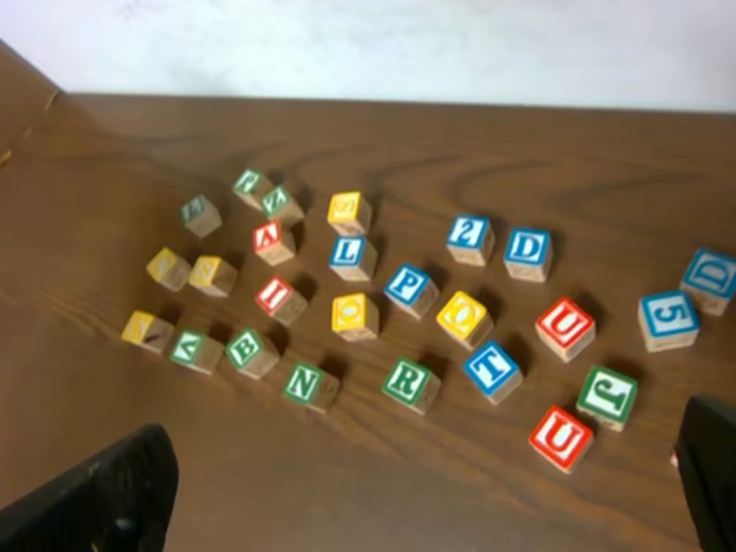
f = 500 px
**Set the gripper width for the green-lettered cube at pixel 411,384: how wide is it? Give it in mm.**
about 40 millimeters

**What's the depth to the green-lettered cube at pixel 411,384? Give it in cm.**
about 37.1 centimeters

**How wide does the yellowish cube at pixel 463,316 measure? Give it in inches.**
about 1.5 inches

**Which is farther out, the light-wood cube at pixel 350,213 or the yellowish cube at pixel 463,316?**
the light-wood cube

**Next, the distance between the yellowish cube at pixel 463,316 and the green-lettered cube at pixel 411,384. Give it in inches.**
about 2.5 inches

